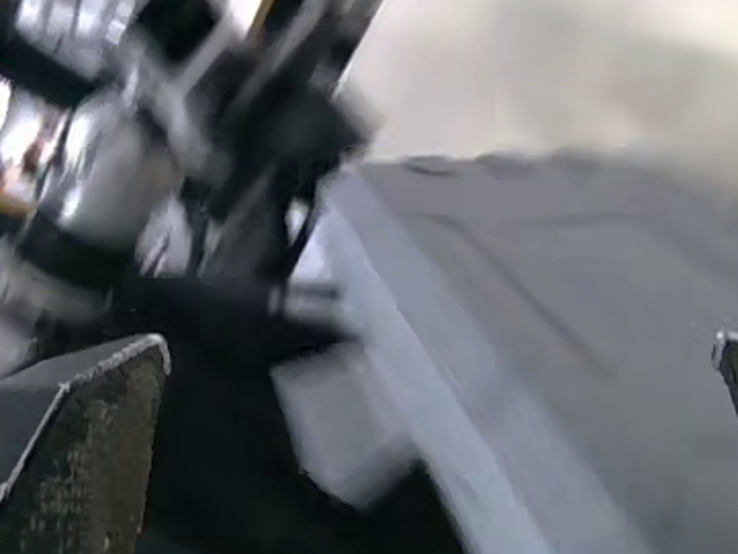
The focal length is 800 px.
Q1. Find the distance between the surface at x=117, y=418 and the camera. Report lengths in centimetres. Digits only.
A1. 8.4

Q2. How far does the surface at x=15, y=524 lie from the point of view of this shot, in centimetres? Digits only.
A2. 6.1

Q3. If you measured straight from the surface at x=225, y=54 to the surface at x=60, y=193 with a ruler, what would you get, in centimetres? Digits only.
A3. 12.8

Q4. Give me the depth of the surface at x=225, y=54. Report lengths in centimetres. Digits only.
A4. 34.7

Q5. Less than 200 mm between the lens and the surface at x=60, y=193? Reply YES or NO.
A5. NO

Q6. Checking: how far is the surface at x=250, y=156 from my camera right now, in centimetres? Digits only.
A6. 32.9

